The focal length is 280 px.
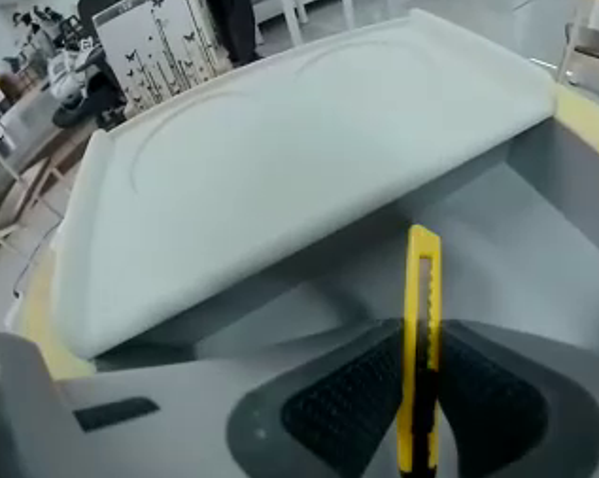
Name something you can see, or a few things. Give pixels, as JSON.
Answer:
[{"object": "yellow cutter", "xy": [422, 314]}]

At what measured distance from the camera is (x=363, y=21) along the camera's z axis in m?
2.100

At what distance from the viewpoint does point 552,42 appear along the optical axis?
122.9 cm

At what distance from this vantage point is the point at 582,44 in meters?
0.563

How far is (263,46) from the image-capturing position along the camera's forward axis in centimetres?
227.3

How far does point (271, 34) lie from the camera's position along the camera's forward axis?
2390mm
